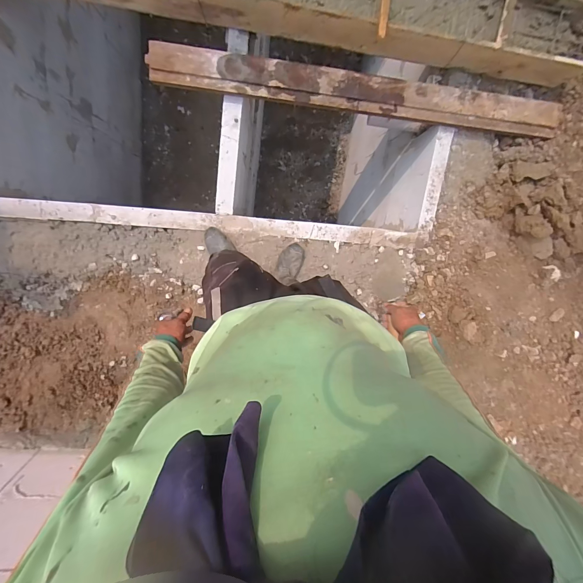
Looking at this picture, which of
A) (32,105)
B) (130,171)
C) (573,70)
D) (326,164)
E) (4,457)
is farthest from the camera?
(326,164)

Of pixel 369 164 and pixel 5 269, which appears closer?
pixel 5 269

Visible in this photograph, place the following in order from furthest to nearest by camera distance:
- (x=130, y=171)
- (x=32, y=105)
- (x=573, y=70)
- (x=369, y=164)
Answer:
(x=130, y=171) > (x=369, y=164) > (x=32, y=105) > (x=573, y=70)

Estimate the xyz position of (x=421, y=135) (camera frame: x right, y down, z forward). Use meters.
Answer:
(0.614, -0.737, 1.398)

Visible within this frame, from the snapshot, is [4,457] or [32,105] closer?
[4,457]

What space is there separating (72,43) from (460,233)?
217.8 cm

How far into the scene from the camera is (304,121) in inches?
97.16

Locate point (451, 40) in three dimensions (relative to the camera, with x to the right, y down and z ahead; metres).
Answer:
(0.571, -0.899, 1.056)

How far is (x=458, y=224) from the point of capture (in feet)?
4.410

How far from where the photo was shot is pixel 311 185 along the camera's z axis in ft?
8.764

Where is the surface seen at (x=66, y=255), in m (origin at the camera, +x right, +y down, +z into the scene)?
(-0.943, -0.152, 1.239)

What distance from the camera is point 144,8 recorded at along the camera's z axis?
3.364ft

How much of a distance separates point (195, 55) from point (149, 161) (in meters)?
1.596

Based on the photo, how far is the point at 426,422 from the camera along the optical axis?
21.8cm

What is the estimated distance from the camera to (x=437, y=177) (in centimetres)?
129.7

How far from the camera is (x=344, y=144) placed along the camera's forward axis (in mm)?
2548

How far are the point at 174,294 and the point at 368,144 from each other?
5.457ft

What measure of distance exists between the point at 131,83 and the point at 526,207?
2610 mm

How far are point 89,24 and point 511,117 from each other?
7.263 feet

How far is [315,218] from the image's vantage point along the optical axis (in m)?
2.774

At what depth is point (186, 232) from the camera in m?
1.283

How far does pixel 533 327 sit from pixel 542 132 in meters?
0.836

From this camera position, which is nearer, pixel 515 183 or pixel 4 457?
pixel 4 457
